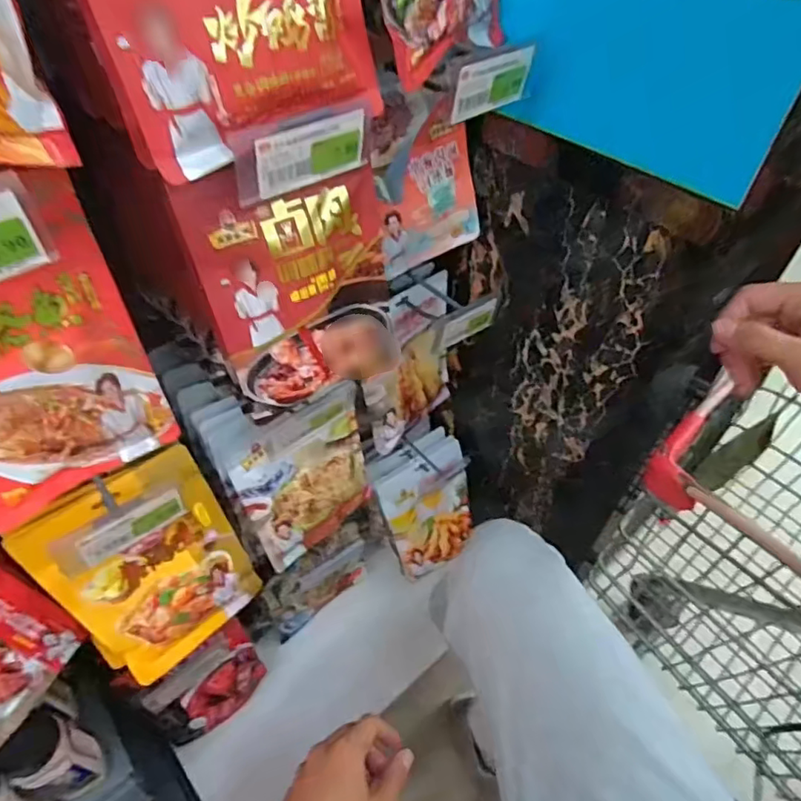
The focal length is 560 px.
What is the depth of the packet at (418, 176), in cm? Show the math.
Edges: (387, 72), (411, 269)
True size: about 20.7 cm
Size in pixels = sqrt((411 - 387)^2 + (269 - 72)^2) = 198 px
Distance = focal length * true size / size in pixels = 560 * 20.7 / 198 = 58.5 cm
